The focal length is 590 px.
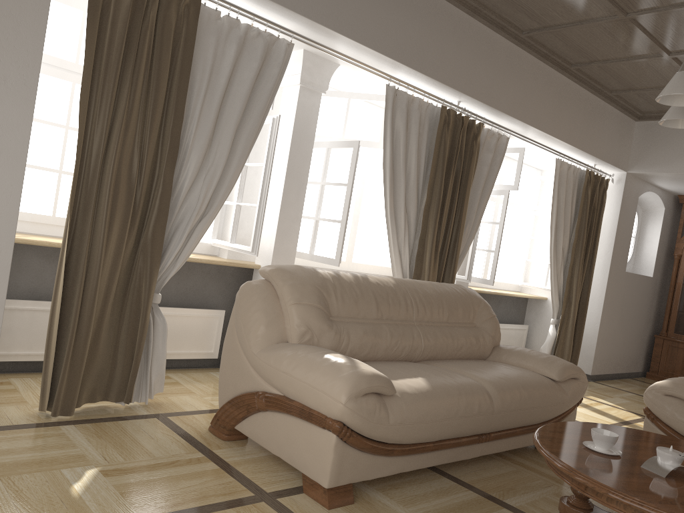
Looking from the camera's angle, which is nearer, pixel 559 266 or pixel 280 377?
pixel 280 377

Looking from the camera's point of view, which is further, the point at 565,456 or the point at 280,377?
the point at 280,377

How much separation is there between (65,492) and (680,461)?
229 cm

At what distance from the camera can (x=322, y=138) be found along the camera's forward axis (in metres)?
4.68

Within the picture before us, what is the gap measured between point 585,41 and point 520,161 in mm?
1317

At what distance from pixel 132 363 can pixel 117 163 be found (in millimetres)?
1041

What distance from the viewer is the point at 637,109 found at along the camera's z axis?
20.0ft

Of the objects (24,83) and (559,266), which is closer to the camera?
(24,83)

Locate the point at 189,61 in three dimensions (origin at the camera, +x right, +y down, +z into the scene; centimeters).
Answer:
(-80, -102, 310)

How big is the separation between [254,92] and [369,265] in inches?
91.8

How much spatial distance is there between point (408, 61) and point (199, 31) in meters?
1.47

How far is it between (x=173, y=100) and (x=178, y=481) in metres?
1.86

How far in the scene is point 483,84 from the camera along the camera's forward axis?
15.0 feet

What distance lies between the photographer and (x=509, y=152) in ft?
18.9

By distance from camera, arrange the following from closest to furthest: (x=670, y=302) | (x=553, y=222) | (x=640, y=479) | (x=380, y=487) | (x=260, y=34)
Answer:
1. (x=640, y=479)
2. (x=380, y=487)
3. (x=260, y=34)
4. (x=553, y=222)
5. (x=670, y=302)

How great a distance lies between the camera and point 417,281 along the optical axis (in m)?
3.76

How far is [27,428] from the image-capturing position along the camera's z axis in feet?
8.77

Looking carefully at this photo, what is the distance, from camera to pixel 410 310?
3453 millimetres

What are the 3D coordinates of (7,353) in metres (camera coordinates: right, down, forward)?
(-1.88, 0.54, 3.32)

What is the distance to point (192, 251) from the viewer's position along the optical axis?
3.34 metres

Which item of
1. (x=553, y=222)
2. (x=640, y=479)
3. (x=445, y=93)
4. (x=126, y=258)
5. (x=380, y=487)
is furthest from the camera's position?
(x=553, y=222)

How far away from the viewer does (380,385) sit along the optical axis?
2.46 m

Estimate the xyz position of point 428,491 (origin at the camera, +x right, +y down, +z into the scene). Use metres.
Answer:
(0.40, 1.08, 2.71)
